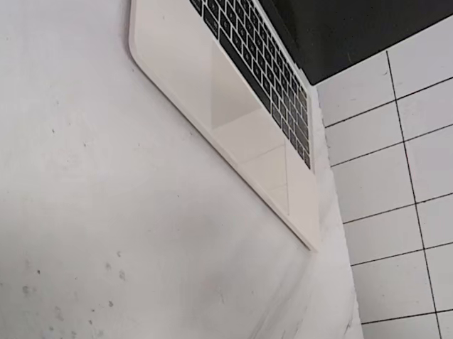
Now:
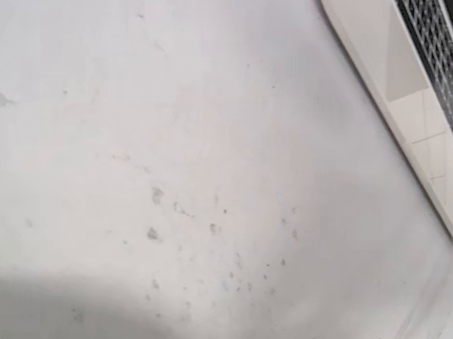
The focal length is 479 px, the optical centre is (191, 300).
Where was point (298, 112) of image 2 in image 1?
[116, 162]
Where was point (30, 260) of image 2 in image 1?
out of view
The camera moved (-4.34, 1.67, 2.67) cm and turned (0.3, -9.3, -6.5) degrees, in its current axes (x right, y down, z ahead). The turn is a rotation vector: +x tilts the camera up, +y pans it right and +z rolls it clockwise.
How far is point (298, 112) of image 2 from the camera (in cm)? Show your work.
Match in image 1: (116, 162)
Lens distortion: small, but non-square pixels can throw off triangulation
Depth by eye ≈ 24.1 cm
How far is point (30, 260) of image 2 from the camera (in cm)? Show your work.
Match in image 1: out of view, so can't triangulate
Depth by eye ≈ 12.4 cm
